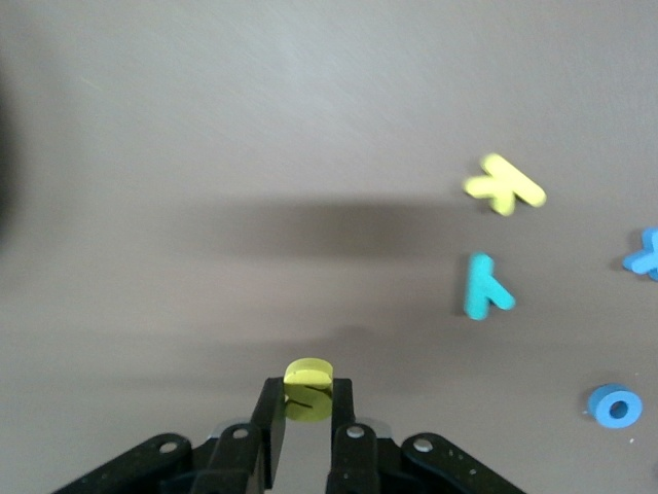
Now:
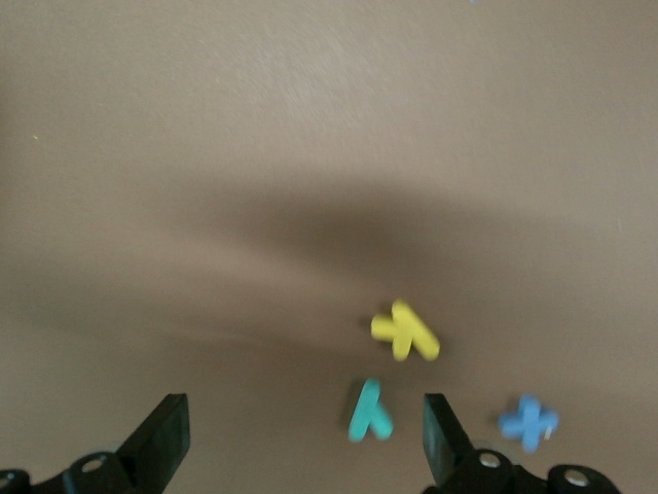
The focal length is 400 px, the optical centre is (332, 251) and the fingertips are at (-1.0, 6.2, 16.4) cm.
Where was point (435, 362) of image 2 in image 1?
[541, 212]
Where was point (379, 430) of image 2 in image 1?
[500, 300]
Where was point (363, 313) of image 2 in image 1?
[451, 176]
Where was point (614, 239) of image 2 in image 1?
out of view
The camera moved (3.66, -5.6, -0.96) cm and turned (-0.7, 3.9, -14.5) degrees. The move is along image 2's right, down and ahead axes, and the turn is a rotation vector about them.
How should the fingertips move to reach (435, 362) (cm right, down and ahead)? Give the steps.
In image 1: (541, 212)
Lens distortion: small
With the camera's turn undone = (541, 212) rotated by (0.7, -3.9, 14.5) degrees = (511, 257)
Disparity in y = 257 - 362 = -105 px
Pixels from centre = 257 - 251 = 6 px
Depth = (focal length * move down - pixels from centre * move ahead) / disparity = (400 * (-5.6) - 6 * (-0.96)) / (-105) = (-2240 - (-5.76)) / (-105) = -2234.24 / (-105) = 21.3 cm
Right of the camera = (x - centre x) * depth / focal length = (435 - 332) * 21.3 / 400 = 5.5 cm
Down from the camera = (y - centre y) * depth / focal length = (362 - 251) * 21.3 / 400 = 5.9 cm
Offset = (right, down, depth) - fingertips = (5.5, 5.9, 21.3) - (-1.0, 6.2, 16.4) = (6.5, -0.3, 4.9) cm
Between the fingers? no
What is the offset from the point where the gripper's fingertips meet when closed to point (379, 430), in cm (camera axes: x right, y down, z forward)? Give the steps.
In image 1: (500, 300)
Lens distortion: small
With the camera's turn undone = (500, 300) rotated by (0.7, -3.9, 14.5) degrees = (452, 330)
Disparity in y = 330 - 430 = -100 px
Pixels from centre = 330 - 251 = 79 px
Depth = (focal length * move down - pixels from centre * move ahead) / disparity = (400 * (-5.6) - 79 * (-0.96)) / (-100) = (-2240 - (-75.84)) / (-100) = -2164.16 / (-100) = 21.6 cm
Right of the camera = (x - centre x) * depth / focal length = (379 - 332) * 21.6 / 400 = 2.5 cm
Down from the camera = (y - centre y) * depth / focal length = (430 - 251) * 21.6 / 400 = 9.7 cm
Offset = (right, down, depth) - fingertips = (2.5, 9.7, 21.6) - (-1.0, 6.2, 16.4) = (3.5, 3.5, 5.2) cm
Between the fingers? no
